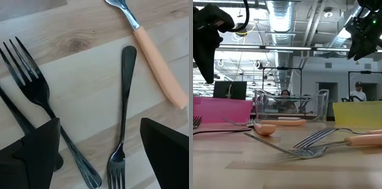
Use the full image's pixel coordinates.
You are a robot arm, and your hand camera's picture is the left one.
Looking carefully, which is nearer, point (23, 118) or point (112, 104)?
point (23, 118)

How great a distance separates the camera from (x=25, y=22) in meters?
0.143

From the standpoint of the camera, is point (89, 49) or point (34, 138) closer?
point (34, 138)

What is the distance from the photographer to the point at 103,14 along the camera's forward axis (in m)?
0.169

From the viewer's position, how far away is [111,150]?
19.3cm

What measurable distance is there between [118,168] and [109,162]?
16mm

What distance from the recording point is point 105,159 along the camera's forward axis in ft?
0.628

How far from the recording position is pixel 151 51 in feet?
0.615

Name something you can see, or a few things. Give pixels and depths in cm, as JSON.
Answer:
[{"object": "black fork", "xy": [124, 111], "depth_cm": 19.0}, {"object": "orange-handled fork", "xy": [154, 57], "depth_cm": 19.0}]

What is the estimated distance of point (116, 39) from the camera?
17.8cm

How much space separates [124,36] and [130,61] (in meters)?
0.026

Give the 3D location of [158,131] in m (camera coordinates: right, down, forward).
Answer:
(0.032, 0.018, 0.086)

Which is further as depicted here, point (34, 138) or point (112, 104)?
point (112, 104)

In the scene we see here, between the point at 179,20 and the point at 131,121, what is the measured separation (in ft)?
0.437

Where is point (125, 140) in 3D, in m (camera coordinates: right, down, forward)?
(0.035, 0.054, 0.199)

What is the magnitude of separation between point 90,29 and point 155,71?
8.6 cm

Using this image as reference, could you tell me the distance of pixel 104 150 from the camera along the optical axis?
0.190m

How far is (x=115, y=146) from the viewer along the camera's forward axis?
0.638ft
